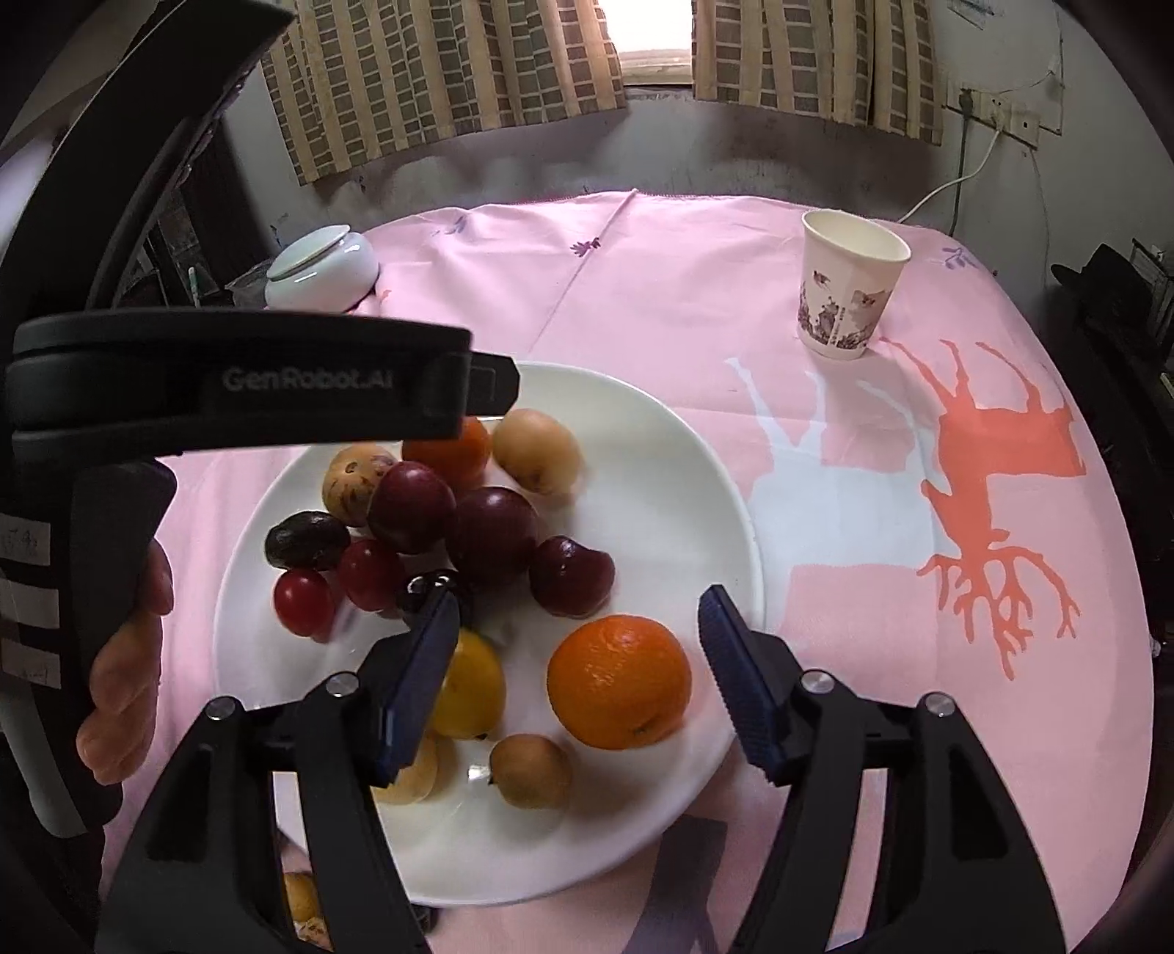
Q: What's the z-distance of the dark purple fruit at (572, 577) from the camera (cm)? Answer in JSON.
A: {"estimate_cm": 17}
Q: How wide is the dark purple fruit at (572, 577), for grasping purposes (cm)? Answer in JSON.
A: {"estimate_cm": 3}
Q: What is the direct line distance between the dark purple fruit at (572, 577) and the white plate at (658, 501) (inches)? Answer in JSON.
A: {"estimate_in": 2}
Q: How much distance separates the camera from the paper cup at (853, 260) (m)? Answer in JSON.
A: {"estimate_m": 0.19}
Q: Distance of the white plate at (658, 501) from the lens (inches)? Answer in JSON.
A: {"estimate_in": 8}
